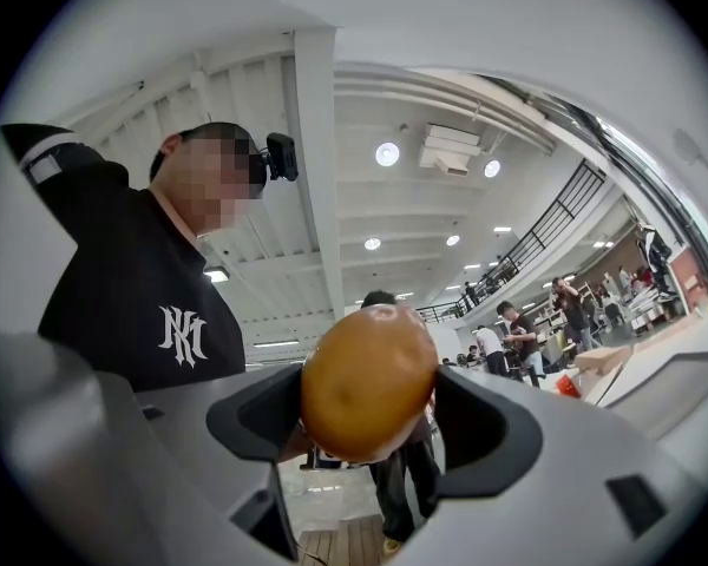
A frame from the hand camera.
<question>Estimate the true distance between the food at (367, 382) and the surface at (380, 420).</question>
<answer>22mm</answer>
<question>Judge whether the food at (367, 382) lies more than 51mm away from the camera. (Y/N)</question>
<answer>Y</answer>
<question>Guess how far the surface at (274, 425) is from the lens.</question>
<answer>71mm</answer>
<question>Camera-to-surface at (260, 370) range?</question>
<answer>84mm</answer>
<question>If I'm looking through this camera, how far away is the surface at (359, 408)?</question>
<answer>77mm</answer>
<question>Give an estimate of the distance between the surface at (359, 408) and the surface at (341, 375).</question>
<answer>19mm</answer>
